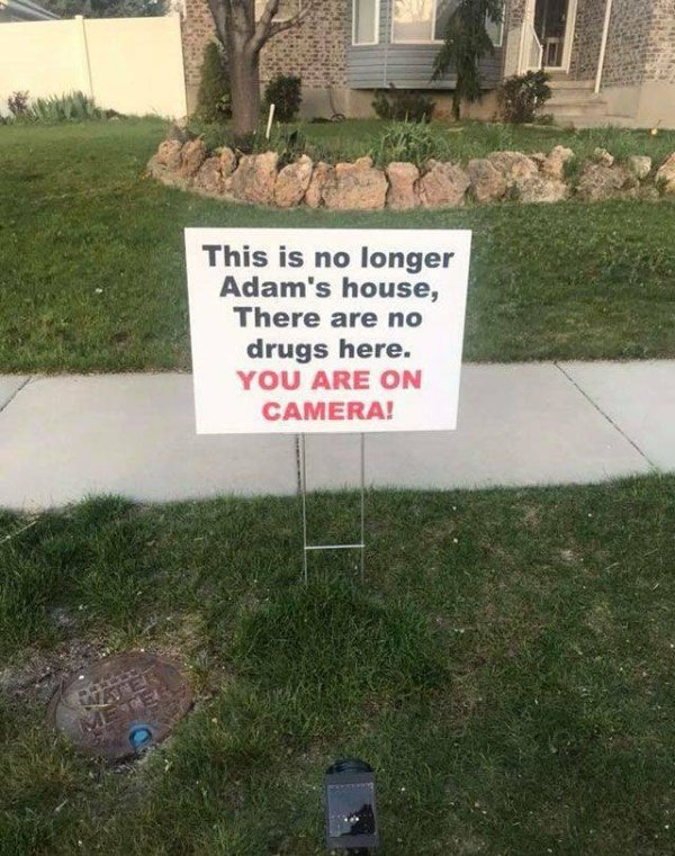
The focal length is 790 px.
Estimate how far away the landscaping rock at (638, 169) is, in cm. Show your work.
Edges: (640, 155), (640, 180)
True span ≈ 29.4 cm
Span in pixels = 180 - 155 = 25 px
Distance from the camera = focal length * true span / span in pixels = 790 * 29.4 / 25 = 929.0 cm
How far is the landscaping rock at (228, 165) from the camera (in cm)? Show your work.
Edges: (225, 146), (230, 176)
True span ≈ 34.8 cm
Span in pixels = sqrt((230 - 225)^2 + (176 - 146)^2) = 30 px
Distance from the camera = focal length * true span / span in pixels = 790 * 34.8 / 30 = 916.4 cm
